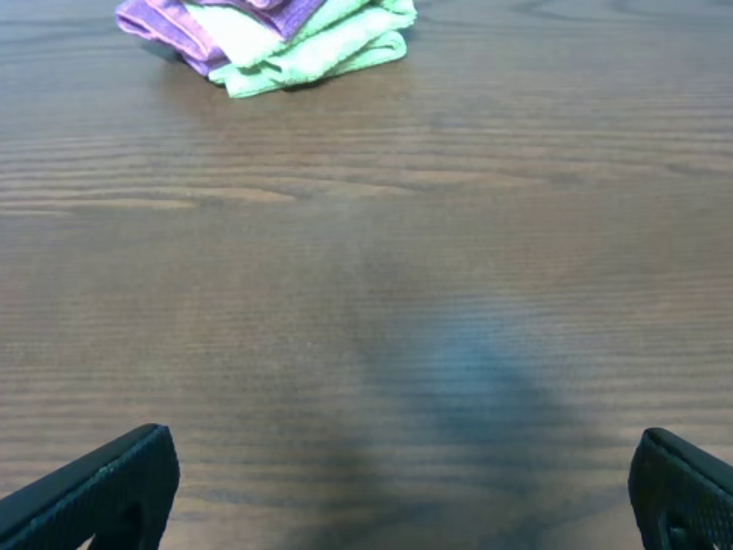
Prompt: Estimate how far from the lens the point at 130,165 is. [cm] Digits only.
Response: 34.3

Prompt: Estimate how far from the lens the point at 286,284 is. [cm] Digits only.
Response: 26.9

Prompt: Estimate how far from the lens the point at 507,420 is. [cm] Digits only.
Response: 21.4

